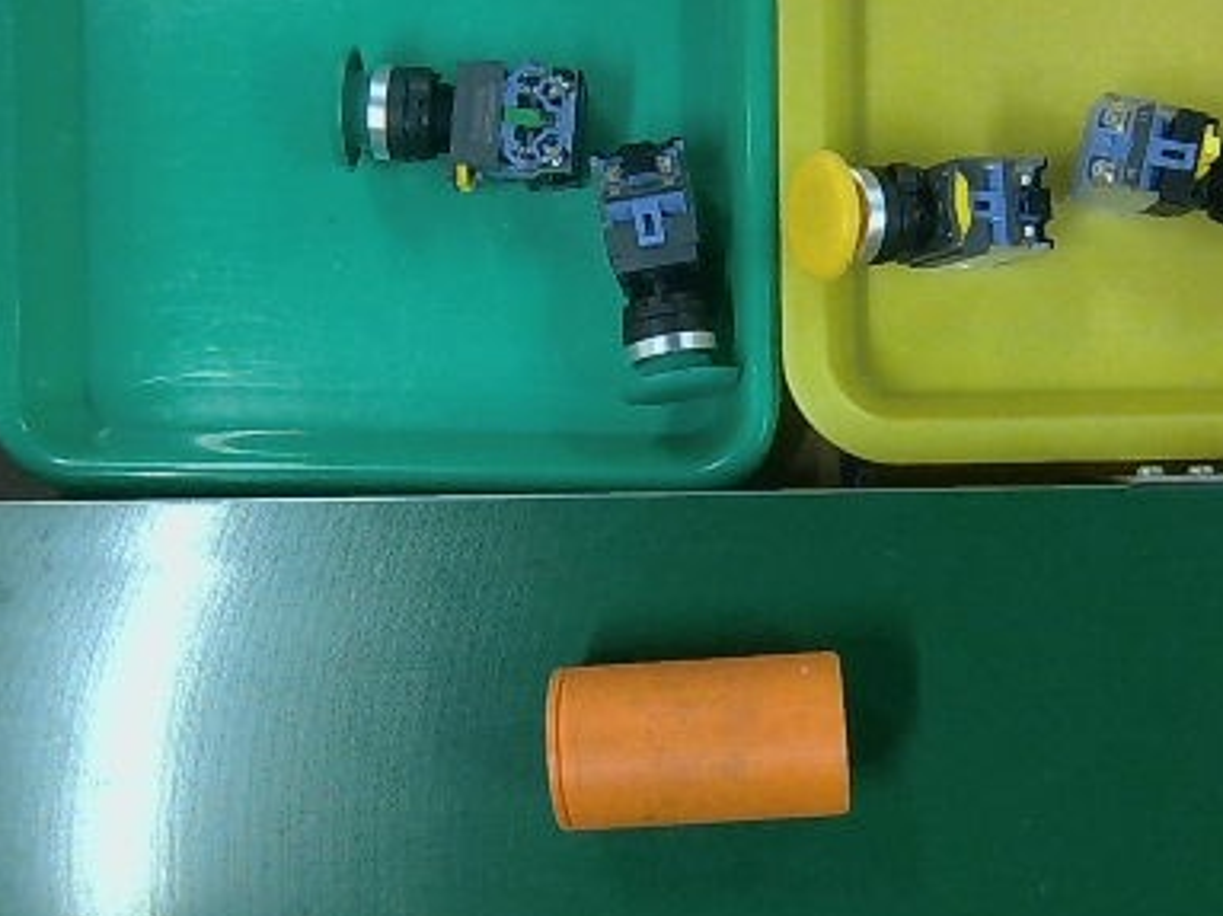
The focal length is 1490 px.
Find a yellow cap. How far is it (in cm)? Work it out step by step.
Pixel: (822, 202)
Edge pixels: (827, 151), (827, 279)
Size in pixels = 279 − 151 = 128 px
Real size ≈ 3.7 cm
Depth = focal length × real size / size in pixels = 1490 × 3.7 / 128 = 43.1 cm
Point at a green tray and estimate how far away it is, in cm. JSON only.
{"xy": [228, 307], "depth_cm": 49.5}
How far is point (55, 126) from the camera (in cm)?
48.1
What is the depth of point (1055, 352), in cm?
49.6
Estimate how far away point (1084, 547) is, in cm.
43.1
